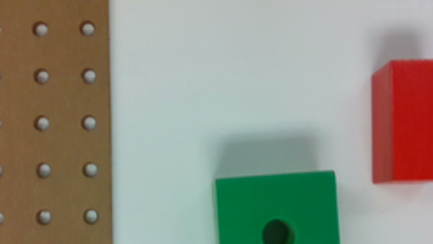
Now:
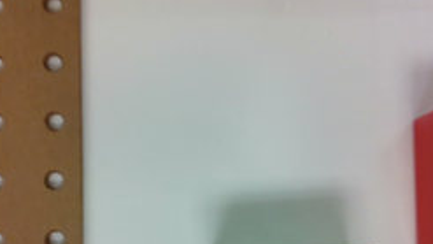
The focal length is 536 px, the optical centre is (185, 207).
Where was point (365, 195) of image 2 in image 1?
[333, 135]
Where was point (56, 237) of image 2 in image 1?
[91, 168]
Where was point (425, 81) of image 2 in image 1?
[380, 44]
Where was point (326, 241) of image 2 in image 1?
[302, 171]
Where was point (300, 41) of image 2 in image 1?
[282, 13]
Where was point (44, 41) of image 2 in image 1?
[81, 14]
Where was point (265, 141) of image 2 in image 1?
[254, 92]
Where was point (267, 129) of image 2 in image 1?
[256, 82]
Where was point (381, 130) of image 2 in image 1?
[345, 83]
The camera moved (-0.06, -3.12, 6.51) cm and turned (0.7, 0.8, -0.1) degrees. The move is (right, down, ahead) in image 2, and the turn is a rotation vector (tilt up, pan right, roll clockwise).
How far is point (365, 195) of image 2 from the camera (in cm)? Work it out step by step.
Match in image 1: (333, 135)
Lens distortion: small
With the camera's turn undone = (333, 135) rotated by (-0.7, -0.8, 0.1) degrees = (325, 142)
Disparity in y = 142 - 195 = -53 px
Pixels from centre = 142 - 207 = -65 px
Depth = (focal length * move down - pixels from centre * move ahead) / disparity = (536 * (-3.12) - (-65) * 6.51) / (-53) = (-1672.32 - (-423.15)) / (-53) = -1249.17 / (-53) = 23.6 cm
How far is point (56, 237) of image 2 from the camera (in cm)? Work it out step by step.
Match in image 1: (91, 168)
Lens distortion: small
With the camera's turn undone = (91, 168) rotated by (-0.7, -0.8, 0.1) degrees = (83, 174)
Disparity in y = 174 - 237 = -63 px
Pixels from centre = 174 - 207 = -33 px
Depth = (focal length * move down - pixels from centre * move ahead) / disparity = (536 * (-3.12) - (-33) * 6.51) / (-63) = (-1672.32 - (-214.83)) / (-63) = -1457.49 / (-63) = 23.1 cm
